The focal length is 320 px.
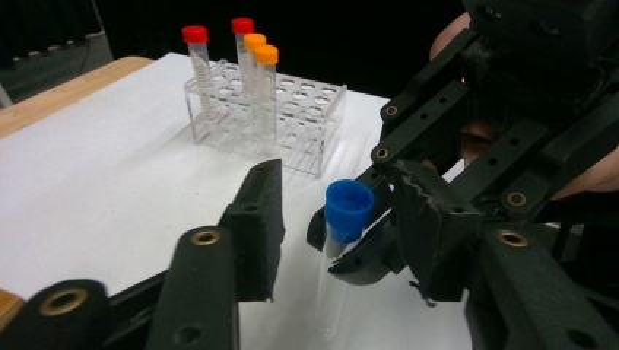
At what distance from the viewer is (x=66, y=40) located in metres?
1.99

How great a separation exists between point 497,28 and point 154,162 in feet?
1.07

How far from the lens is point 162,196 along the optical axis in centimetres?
30.3

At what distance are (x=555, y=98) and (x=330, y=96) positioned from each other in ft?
0.78

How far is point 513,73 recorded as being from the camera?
122 mm

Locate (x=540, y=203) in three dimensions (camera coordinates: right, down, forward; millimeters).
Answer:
(75, 9, 101)

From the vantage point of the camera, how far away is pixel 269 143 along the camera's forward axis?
0.34 meters

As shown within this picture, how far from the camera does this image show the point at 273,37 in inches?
38.32

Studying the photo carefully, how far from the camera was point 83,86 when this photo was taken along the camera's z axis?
48.8cm

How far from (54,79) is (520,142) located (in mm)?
2206

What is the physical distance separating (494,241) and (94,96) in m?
0.51

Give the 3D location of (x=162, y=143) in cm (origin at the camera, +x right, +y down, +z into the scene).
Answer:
(-16.8, -3.6, 36.4)

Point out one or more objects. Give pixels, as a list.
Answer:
- clear plastic rack [300,124]

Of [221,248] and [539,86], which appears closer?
[221,248]

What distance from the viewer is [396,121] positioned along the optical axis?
141 mm

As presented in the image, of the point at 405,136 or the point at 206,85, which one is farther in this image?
the point at 206,85

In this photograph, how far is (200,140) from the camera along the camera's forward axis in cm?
36.5

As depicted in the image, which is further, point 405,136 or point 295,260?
point 295,260
